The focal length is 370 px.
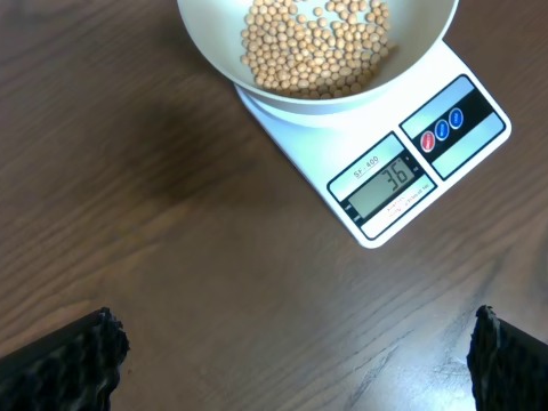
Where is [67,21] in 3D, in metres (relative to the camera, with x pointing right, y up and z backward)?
(-0.186, 0.168, -0.348)

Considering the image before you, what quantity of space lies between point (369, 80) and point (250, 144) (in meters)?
0.108

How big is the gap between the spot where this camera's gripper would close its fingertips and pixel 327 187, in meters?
0.195

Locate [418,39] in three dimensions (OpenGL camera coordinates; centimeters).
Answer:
(9.2, 10.6, -22.8)

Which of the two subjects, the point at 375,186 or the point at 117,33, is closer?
the point at 375,186

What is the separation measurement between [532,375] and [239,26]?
0.896ft

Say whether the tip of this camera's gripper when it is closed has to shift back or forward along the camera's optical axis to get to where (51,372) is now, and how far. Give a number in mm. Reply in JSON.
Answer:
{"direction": "back", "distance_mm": 19}

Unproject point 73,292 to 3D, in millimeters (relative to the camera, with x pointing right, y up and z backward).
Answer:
(-163, -72, -314)

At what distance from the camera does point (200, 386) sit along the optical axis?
0.292m

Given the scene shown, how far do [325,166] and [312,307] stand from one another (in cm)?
11.1

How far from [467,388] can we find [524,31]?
11.66 inches

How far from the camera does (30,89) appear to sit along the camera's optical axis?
0.343 metres

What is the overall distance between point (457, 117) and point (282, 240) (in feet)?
0.551

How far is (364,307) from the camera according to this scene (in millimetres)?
285

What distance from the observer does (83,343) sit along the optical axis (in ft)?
0.280

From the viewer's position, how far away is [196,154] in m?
0.317

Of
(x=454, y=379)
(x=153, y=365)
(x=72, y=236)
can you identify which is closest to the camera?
(x=454, y=379)

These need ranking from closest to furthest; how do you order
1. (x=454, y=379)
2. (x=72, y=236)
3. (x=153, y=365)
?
(x=454, y=379) → (x=153, y=365) → (x=72, y=236)

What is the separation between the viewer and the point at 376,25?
10.59 inches

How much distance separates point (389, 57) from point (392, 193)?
99mm

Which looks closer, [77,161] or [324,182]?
[324,182]

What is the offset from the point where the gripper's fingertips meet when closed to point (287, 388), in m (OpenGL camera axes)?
(0.004, -0.107, -0.189)

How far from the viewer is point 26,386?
0.069 m

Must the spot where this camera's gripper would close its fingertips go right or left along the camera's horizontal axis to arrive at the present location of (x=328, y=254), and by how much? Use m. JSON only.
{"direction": "right", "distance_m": 0.038}

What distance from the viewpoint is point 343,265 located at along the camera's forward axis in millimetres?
291

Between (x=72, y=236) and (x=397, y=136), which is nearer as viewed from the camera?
(x=397, y=136)

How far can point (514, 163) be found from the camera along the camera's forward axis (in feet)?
0.935
